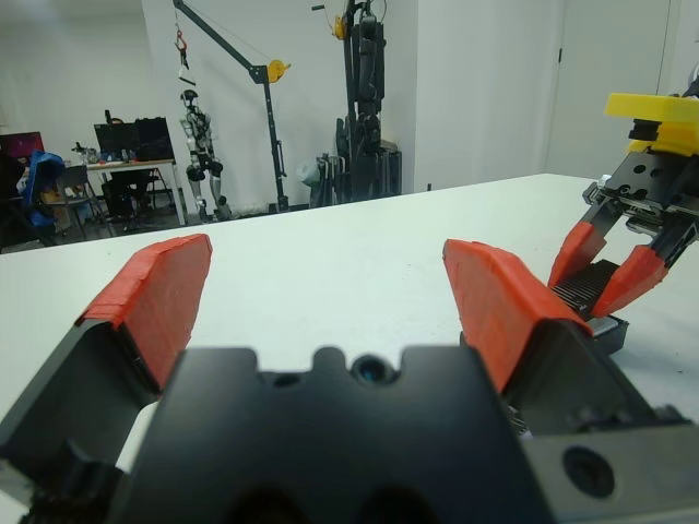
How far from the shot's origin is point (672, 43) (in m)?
1.561

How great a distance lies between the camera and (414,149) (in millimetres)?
2337

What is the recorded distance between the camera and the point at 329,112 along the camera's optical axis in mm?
2742

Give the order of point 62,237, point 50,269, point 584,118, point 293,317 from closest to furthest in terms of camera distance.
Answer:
point 293,317
point 50,269
point 584,118
point 62,237

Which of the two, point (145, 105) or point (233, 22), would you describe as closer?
point (233, 22)

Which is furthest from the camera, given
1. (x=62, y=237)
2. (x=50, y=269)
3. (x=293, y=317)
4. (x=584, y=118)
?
(x=62, y=237)

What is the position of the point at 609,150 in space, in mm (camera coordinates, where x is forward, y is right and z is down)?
(1981, 1726, -766)

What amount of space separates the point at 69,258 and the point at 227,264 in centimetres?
25.7

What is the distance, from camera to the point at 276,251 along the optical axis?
0.453m

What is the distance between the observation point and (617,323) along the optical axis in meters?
0.230

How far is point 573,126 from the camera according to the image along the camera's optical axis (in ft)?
7.138

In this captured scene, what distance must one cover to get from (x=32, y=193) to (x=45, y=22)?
165.9 centimetres

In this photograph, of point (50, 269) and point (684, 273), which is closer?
point (684, 273)

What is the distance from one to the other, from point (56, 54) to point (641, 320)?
13.688ft

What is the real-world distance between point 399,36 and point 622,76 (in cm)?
136.3

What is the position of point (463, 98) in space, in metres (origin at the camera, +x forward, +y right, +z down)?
(2.258, 0.931, -1.215)

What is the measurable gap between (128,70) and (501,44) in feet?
10.127

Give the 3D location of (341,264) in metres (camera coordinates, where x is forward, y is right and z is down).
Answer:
(0.404, 0.016, -0.012)

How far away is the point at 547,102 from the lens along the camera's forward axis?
2.360 m

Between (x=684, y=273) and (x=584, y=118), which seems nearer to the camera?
(x=684, y=273)

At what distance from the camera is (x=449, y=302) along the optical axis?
1.018 feet

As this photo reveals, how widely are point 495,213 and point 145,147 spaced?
2.975 m

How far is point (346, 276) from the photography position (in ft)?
1.214
